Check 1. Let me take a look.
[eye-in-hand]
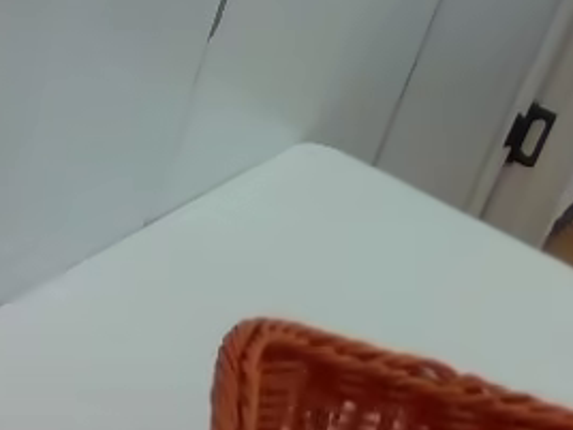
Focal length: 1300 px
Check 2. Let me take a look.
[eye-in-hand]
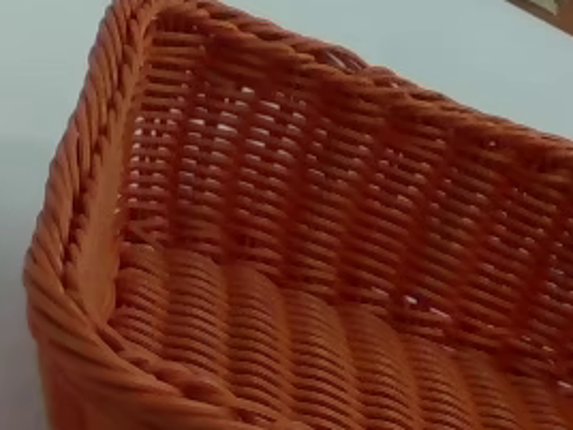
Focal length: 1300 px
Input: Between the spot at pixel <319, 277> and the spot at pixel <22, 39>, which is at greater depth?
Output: the spot at pixel <22, 39>
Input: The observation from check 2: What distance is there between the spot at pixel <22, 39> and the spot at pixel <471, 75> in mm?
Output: 261 millimeters
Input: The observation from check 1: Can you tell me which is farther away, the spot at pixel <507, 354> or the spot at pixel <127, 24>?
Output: the spot at pixel <507, 354>
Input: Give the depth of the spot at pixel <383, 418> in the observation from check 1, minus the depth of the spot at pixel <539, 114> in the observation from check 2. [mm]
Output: -211 millimeters
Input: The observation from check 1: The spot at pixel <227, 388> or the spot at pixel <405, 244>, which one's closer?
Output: the spot at pixel <227, 388>
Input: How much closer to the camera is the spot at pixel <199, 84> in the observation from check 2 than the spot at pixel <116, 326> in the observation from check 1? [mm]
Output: 168 millimeters
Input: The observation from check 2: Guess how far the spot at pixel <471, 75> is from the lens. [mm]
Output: 721 millimeters
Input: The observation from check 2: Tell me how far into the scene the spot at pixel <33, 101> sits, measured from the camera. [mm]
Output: 544 millimeters
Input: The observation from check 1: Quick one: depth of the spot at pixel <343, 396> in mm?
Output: 490 millimeters
